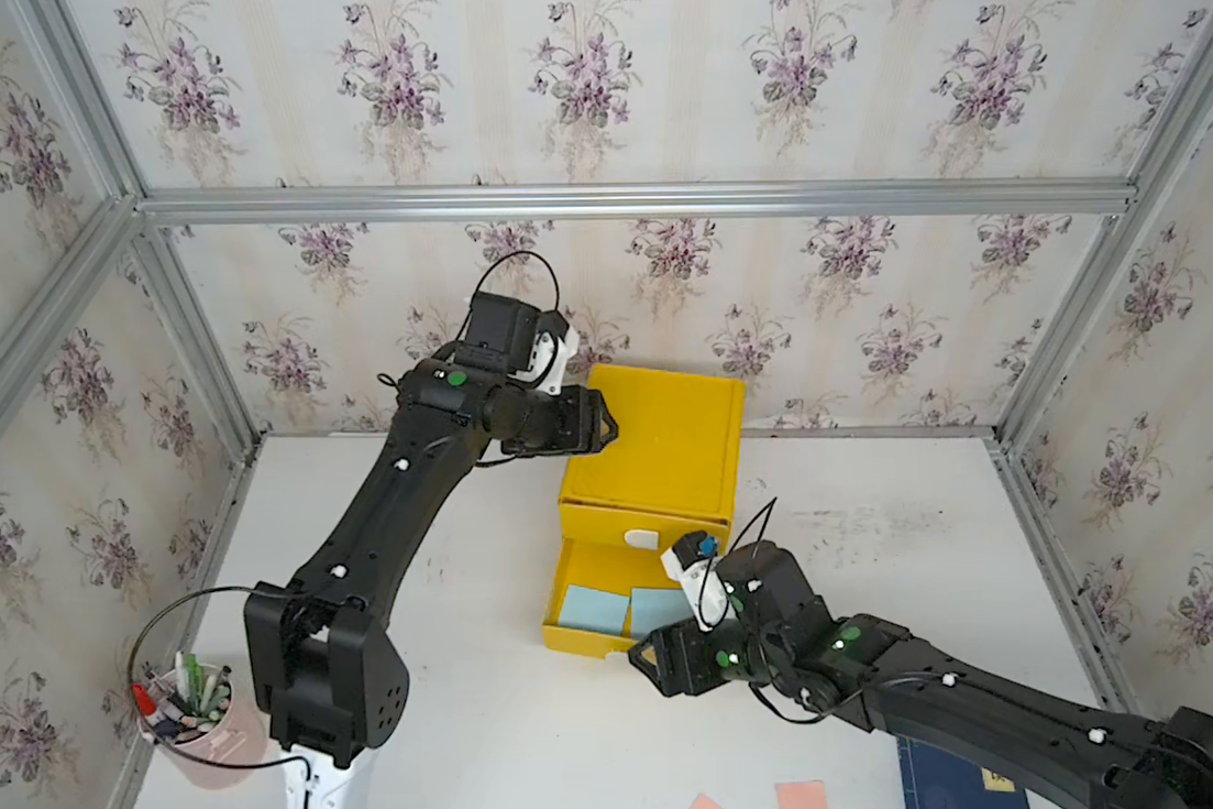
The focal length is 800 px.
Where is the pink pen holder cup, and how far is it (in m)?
(162, 701), 0.835 m
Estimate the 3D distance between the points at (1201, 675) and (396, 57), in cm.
113.1
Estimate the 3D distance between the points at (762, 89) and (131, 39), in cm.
67.3
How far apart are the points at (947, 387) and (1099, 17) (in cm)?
50.9
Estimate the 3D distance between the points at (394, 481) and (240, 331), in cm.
66.4
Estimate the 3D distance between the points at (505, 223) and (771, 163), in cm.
33.6
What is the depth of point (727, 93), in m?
0.905
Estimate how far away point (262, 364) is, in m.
1.174
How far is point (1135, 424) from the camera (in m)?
1.022
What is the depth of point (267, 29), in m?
0.837
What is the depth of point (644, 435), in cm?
92.7
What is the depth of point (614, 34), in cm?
86.2
